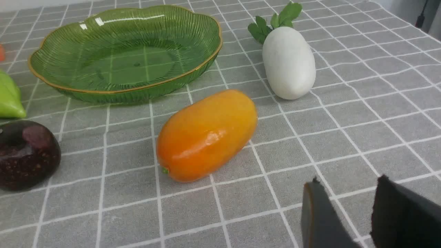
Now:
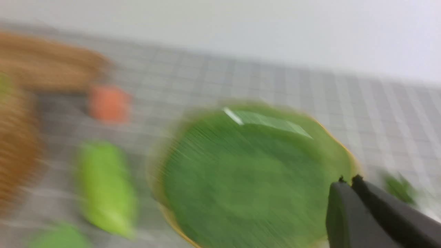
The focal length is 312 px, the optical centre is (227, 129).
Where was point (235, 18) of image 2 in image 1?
out of view
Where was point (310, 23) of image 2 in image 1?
out of view
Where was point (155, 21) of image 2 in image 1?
out of view
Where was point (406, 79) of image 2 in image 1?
out of view
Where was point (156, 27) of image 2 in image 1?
out of view
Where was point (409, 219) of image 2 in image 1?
on the gripper
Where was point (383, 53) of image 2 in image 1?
out of view
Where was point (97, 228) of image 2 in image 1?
out of view
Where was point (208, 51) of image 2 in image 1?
out of view
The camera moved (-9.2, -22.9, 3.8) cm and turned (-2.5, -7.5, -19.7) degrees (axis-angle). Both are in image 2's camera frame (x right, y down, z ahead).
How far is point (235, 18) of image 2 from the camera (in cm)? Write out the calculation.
Match in image 1: out of view, so can't triangulate
Estimated depth ≈ 55.2 cm
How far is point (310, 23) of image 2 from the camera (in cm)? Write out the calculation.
Match in image 1: out of view, so can't triangulate
Estimated depth ≈ 54.0 cm
